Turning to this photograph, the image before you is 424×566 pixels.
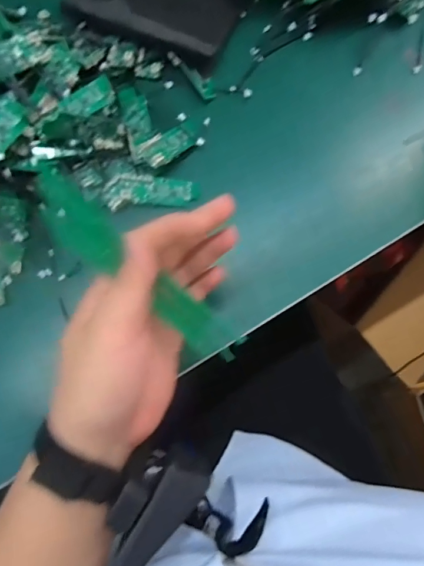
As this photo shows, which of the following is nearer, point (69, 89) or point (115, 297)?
point (115, 297)

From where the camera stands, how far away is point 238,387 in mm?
523

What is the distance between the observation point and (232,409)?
0.51 m

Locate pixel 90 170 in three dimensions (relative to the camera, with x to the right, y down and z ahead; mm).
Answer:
(-104, -96, 348)

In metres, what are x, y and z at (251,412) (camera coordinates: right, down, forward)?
(0.051, 0.165, 0.520)

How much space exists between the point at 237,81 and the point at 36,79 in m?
0.18

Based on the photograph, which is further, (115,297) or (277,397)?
(277,397)

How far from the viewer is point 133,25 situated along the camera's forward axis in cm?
36.1

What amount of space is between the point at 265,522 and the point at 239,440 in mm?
155

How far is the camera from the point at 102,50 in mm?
367

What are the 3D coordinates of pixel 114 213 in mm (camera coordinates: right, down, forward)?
(-85, -60, 354)

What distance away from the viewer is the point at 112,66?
0.37 meters

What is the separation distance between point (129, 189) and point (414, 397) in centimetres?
62.9

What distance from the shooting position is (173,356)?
27.0 cm

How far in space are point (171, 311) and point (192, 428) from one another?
29.2cm

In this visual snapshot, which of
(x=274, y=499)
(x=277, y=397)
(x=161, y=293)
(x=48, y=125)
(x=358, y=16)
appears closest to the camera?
(x=161, y=293)

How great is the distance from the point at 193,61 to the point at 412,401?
652mm

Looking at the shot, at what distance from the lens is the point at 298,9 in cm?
38.8

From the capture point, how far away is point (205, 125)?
0.38 m

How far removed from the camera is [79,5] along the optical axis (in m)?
0.36

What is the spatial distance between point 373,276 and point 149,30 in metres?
0.54

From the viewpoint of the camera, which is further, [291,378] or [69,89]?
[291,378]

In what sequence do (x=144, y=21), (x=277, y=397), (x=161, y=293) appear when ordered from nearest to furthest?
(x=161, y=293)
(x=144, y=21)
(x=277, y=397)
